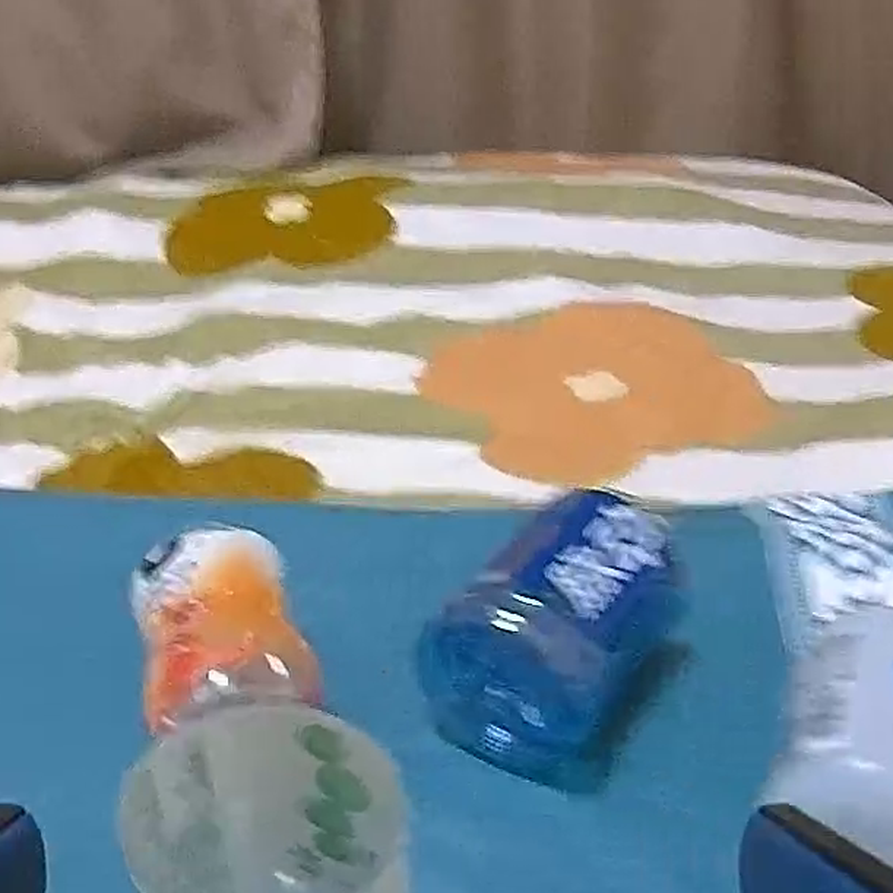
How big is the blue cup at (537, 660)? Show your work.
True size ≈ 10.2 cm
Edges: (482, 762), (625, 500)
Size in the image = √((625 - 482)² + (762 - 500)²) = 298 px
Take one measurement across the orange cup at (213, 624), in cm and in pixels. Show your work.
True size ≈ 5.0 cm
Edges: (140, 638), (290, 611)
Size in the image = √((290 - 140)² + (638 - 611)²) = 152 px
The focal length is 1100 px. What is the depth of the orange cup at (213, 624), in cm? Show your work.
Distance from the camera = focal length × true size / size in the image = 1100 × 5.0 / 152 = 36.2 cm
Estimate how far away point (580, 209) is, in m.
1.147
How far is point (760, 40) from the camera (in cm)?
131.8
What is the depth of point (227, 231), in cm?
115.3
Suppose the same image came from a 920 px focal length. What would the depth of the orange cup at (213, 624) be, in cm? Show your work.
Distance from the camera = focal length × true size / size in the image = 920 × 5.0 / 152 = 30.3 cm
